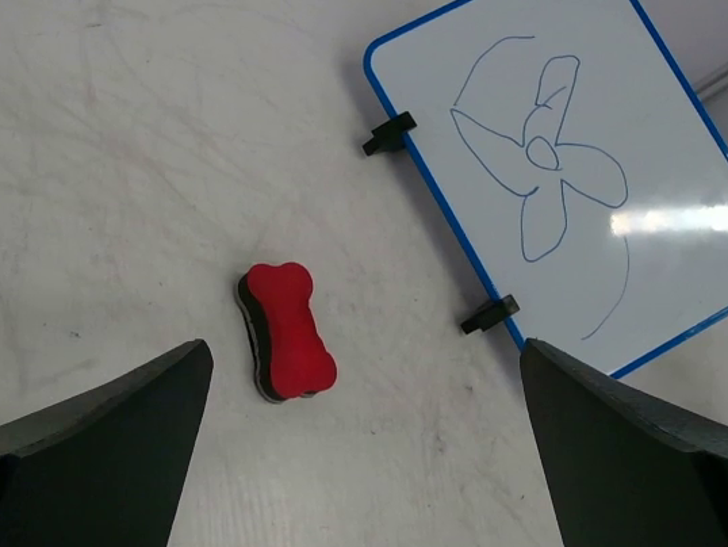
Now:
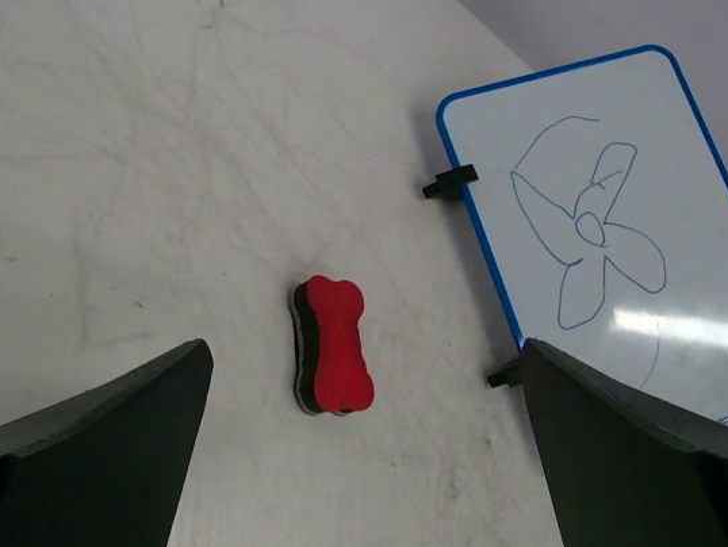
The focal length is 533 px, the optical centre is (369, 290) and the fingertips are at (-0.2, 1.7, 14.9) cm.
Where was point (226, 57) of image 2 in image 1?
[122, 54]
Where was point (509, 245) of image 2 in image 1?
[461, 188]
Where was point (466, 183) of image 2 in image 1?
[405, 132]
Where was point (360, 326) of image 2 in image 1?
[311, 305]
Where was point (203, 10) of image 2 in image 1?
[87, 7]
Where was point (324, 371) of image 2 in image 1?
[279, 359]
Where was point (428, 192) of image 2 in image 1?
[368, 150]
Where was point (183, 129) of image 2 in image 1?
[88, 142]
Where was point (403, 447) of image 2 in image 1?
[381, 413]
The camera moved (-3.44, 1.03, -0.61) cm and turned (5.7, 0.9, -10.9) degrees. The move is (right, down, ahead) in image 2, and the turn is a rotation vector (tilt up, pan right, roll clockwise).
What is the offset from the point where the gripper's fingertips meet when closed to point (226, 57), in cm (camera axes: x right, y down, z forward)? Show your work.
Match in image 1: (122, 54)
Lens distortion: small
With the camera's turn undone = (122, 54) rotated by (-5.7, -0.9, 10.9) degrees = (165, 72)
Disparity in x = 165 − 226 = -61 px
Pixels from centre = 165 − 369 = -204 px
Depth = (focal length × move right − pixels from centre × move ahead) / disparity = (533 × (-3.44) − (-204) × (-0.61)) / (-61) = (-1833.52 − 124.44) / (-61) = -1957.96 / (-61) = 32.1 cm
Right of the camera ≈ -8.7 cm
Down from the camera ≈ -14.1 cm
Offset = (right, down, depth) − fingertips = (-8.7, -14.1, 32.1) − (-0.2, 1.7, 14.9) = (-8.5, -15.8, 17.2) cm
Between the fingers? no
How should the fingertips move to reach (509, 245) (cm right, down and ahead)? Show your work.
Match in image 1: (461, 188)
Lens distortion: small
With the camera's turn undone = (461, 188) rotated by (-5.7, -0.9, 10.9) degrees = (464, 260)
Disparity in x = 464 − 509 = -45 px
Pixels from centre = 464 − 369 = 95 px
Depth = (focal length × move right − pixels from centre × move ahead) / disparity = (533 × (-3.44) − 95 × (-0.61)) / (-45) = (-1833.52 − (-57.95)) / (-45) = -1775.57 / (-45) = 39.5 cm
Right of the camera = (x − centre x) × depth / focal length = (509 − 369) × 39.5 / 533 = 10.4 cm
Down from the camera = (y − centre y) × depth / focal length = (245 − 290) × 39.5 / 533 = -3.3 cm
Offset = (right, down, depth) − fingertips = (10.4, -3.3, 39.5) − (-0.2, 1.7, 14.9) = (10.6, -5.0, 24.6) cm
Between the fingers? no
